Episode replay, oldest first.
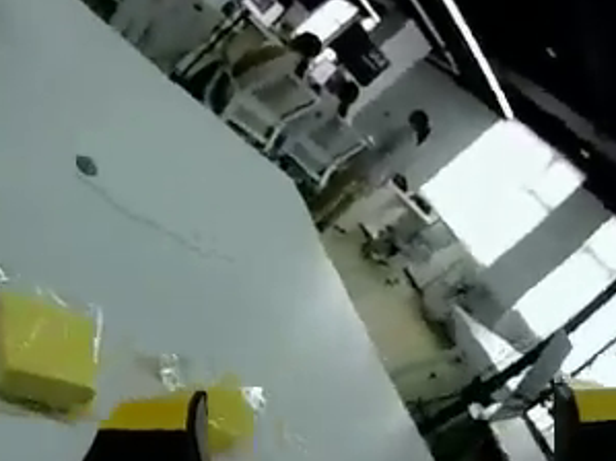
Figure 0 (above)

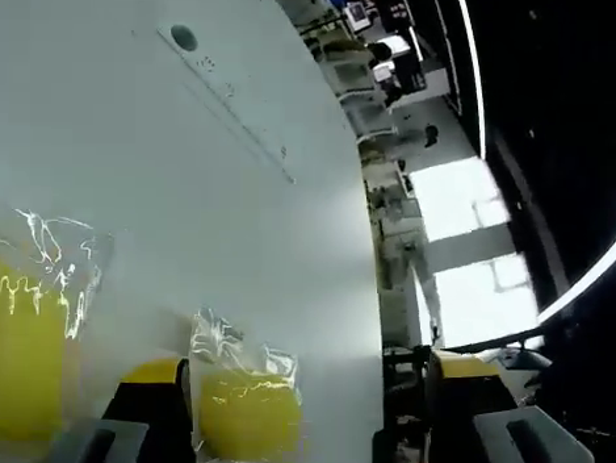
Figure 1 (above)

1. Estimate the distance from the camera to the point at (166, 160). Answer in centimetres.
20
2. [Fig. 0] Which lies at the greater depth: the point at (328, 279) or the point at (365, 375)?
point at (328, 279)
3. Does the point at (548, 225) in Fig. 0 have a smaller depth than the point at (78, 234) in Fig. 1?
No
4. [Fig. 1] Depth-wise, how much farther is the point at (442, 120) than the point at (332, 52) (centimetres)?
345
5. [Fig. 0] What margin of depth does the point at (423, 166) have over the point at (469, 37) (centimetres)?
139
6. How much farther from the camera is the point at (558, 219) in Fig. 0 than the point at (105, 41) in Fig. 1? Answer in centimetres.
464
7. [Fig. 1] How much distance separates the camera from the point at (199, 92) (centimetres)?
25
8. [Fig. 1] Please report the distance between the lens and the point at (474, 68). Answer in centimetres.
331
